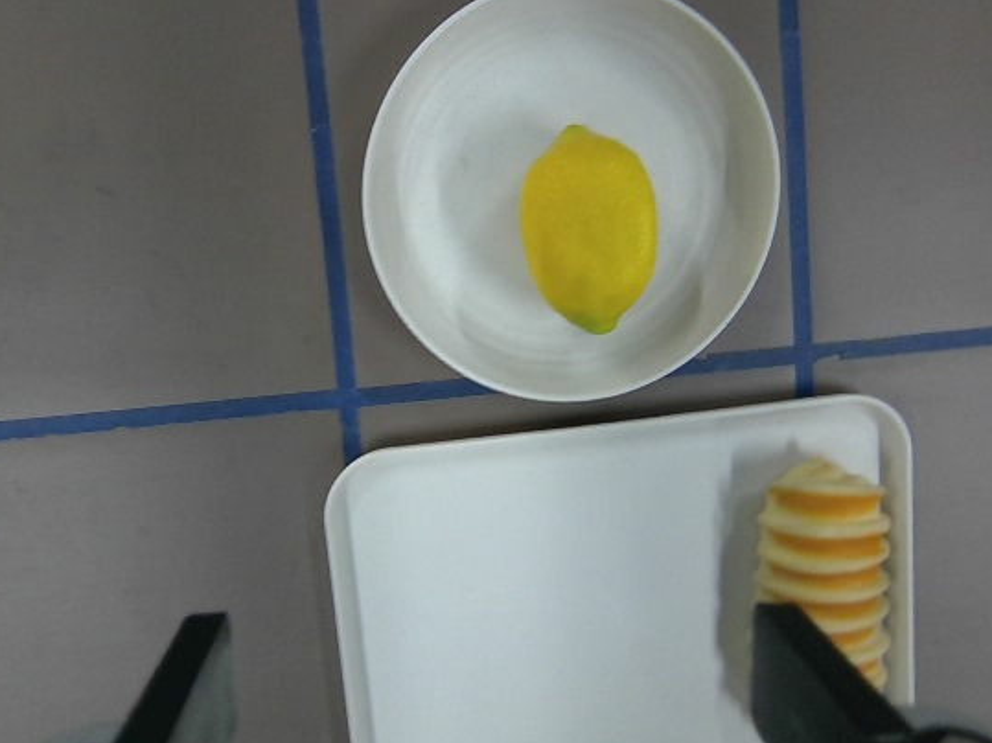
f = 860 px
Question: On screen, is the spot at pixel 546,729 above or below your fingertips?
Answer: below

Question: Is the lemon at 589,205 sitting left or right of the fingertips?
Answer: right

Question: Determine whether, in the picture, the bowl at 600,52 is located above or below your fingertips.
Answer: above

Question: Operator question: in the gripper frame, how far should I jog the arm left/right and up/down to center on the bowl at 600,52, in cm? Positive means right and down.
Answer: (7.3, -15.8)

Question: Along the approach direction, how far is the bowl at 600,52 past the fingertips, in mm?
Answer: 274

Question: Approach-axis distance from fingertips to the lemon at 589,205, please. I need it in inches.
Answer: 8.7

